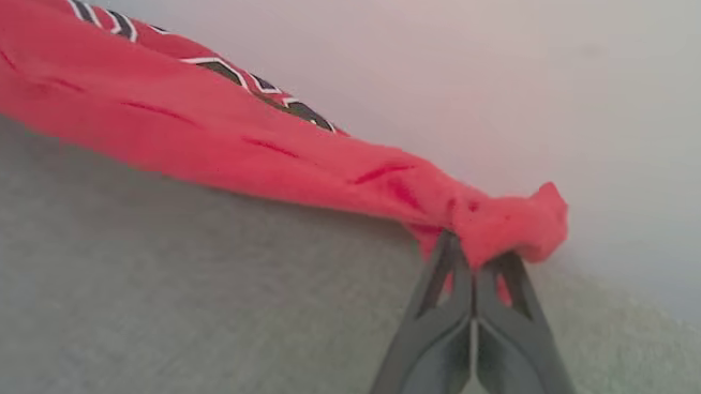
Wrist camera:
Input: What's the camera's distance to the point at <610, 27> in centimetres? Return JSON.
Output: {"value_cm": 22.7}
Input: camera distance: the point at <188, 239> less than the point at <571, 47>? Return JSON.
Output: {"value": true}
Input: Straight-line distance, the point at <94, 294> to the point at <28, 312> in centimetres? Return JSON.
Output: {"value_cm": 1.8}
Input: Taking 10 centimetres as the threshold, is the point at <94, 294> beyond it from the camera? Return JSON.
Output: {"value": true}
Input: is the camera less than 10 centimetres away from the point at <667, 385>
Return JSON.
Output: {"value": false}
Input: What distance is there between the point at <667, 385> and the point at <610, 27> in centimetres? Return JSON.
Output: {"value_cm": 15.7}
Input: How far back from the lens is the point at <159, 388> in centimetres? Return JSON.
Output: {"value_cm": 17.4}
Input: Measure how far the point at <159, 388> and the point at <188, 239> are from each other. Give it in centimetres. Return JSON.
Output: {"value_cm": 5.5}
